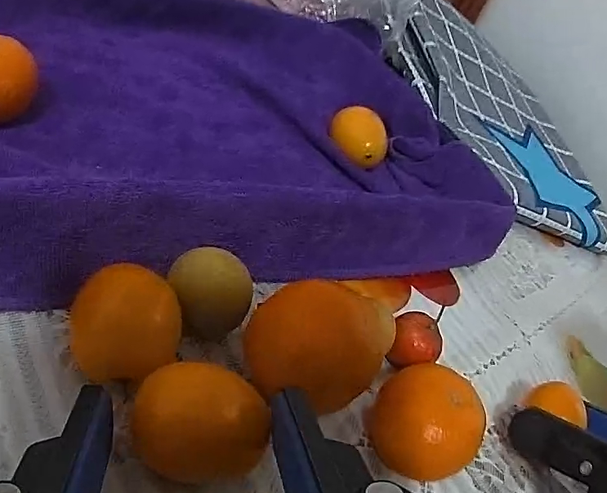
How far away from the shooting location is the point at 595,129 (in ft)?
1.93

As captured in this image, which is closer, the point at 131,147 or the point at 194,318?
the point at 194,318

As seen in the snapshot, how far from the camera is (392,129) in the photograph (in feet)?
1.09

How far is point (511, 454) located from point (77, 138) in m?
0.23

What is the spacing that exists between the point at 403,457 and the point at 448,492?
0.113 ft

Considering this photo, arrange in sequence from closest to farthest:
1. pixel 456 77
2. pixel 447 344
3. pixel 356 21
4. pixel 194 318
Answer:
pixel 194 318 → pixel 447 344 → pixel 356 21 → pixel 456 77

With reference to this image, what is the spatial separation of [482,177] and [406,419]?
7.54 inches

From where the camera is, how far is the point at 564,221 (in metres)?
0.38

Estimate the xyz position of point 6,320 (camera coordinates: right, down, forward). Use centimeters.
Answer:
(-8.5, 2.1, 12.6)

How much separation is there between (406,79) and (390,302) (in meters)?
0.27

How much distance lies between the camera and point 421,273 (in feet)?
0.81

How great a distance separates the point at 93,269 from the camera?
0.14 meters

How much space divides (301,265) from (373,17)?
32.2 cm

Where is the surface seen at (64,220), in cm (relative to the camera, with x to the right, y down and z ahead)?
(-6.4, -0.7, 12.5)

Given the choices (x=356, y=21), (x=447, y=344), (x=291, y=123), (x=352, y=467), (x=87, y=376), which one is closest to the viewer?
(x=352, y=467)

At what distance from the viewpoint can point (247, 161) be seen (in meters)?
0.23

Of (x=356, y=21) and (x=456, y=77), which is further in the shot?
(x=456, y=77)

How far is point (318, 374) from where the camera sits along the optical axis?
5.26 inches

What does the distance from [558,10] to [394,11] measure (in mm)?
360

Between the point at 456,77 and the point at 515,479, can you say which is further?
the point at 456,77

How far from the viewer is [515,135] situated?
1.479 feet

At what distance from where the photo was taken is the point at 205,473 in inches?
4.18

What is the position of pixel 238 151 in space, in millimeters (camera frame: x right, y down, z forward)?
(-30, -46, 237)
